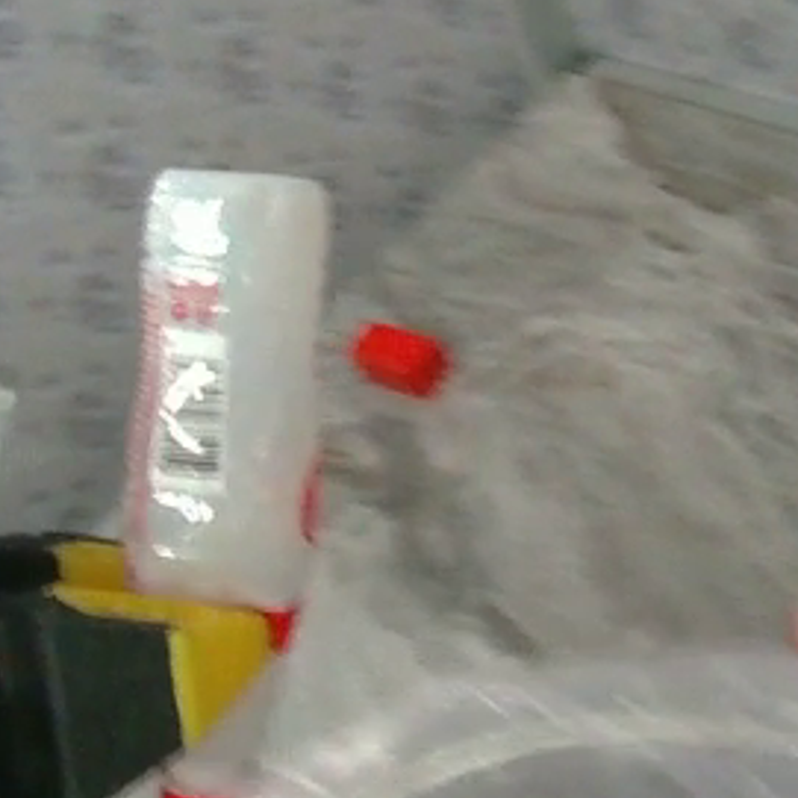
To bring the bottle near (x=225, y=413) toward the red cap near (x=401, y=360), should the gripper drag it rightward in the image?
yes
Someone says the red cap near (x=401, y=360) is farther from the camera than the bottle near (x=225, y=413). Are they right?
yes
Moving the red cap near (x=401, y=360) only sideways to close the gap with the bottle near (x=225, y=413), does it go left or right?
left
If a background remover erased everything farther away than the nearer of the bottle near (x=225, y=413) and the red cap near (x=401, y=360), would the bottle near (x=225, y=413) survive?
yes
